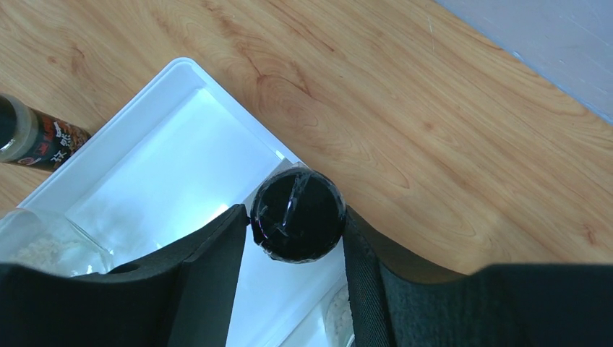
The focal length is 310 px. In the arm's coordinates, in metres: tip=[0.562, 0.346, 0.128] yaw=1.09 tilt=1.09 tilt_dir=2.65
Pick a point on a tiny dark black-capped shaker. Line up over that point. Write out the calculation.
Tiny dark black-capped shaker: pixel (298, 209)
Spot straight below the gripper: (291, 212)
Gap right in the picture ≈ 0.004 m
Gap up in the picture ≈ 0.000 m
Picture right, in the arm's axes = (cos(yaw), sin(yaw)) = (cos(1.09), sin(1.09)) = (0.462, 0.887)
Picture up, in the arm's axes = (-sin(yaw), cos(yaw)) = (-0.887, 0.462)
Move = gap right × picture right + gap up × picture up = 0.004 × (0.462, 0.887) + 0.000 × (-0.887, 0.462) = (0.002, 0.004) m
Target = tip + move = (0.562, 0.346) + (0.002, 0.004) = (0.564, 0.350) m
Distance to move = √(0.002² + 0.004²) = 0.004 m
Already lined up (within 0.02 m)? 0.004 < 0.02, so yes
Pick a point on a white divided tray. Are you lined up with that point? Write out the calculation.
White divided tray: pixel (177, 160)
Spot straight below the gripper: (291, 212)
Gap right in the picture ≈ -0.092 m
Gap up in the picture ≈ 0.048 m
Picture right, in the arm's axes = (cos(yaw), sin(yaw)) = (cos(1.09), sin(1.09)) = (0.462, 0.887)
Picture up, in the arm's axes = (-sin(yaw), cos(yaw)) = (-0.887, 0.462)
Move = gap right × picture right + gap up × picture up = -0.092 × (0.462, 0.887) + 0.048 × (-0.887, 0.462) = (-0.085, -0.059) m
Target = tip + move = (0.562, 0.346) + (-0.085, -0.059) = (0.477, 0.287) m
Distance to move = √((-0.085)² + (-0.059)²) = 0.103 m
Lined up (within 0.02 m)? 0.103 ≥ 0.02, so no
